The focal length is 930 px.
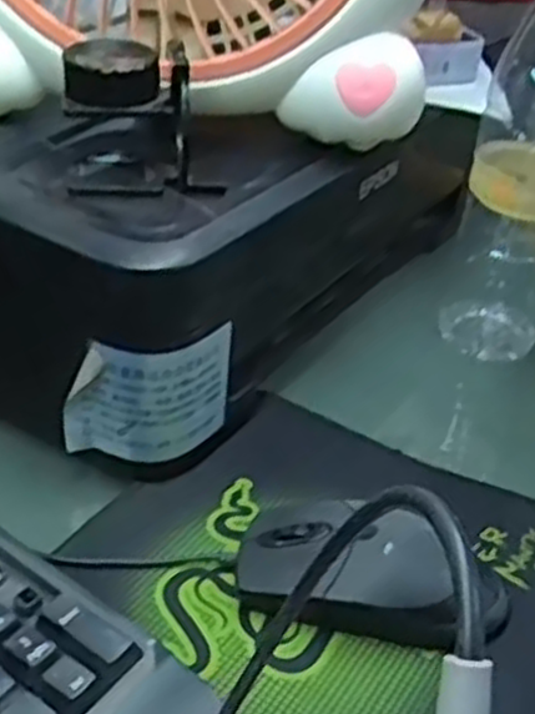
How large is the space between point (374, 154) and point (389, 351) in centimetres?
14.9

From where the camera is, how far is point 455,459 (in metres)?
0.607

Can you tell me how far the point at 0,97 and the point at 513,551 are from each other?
0.314 m

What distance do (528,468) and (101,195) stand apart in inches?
12.58

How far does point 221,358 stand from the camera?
43.3cm

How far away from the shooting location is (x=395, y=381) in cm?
61.2

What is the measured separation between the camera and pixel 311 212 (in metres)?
0.458

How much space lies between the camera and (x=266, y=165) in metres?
0.487

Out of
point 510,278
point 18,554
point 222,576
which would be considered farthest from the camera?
point 510,278

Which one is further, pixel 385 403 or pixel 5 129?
pixel 385 403

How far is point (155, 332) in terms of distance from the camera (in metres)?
0.394

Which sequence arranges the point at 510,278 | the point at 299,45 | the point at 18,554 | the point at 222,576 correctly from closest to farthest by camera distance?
the point at 18,554, the point at 222,576, the point at 299,45, the point at 510,278

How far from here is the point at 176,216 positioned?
405mm

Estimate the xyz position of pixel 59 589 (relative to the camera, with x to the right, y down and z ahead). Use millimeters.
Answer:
(-79, 89, 349)

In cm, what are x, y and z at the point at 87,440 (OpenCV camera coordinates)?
(-8.3, 3.9, 43.1)

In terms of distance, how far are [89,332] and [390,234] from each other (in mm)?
279

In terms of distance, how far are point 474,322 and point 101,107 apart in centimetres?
28.1

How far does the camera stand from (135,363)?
0.404 meters

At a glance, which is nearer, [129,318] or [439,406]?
[129,318]

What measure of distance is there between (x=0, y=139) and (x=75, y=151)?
0.126 feet

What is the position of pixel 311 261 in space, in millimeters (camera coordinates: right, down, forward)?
(23, -48, 484)

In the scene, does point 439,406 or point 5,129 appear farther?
point 439,406

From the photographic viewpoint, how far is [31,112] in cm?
46.4
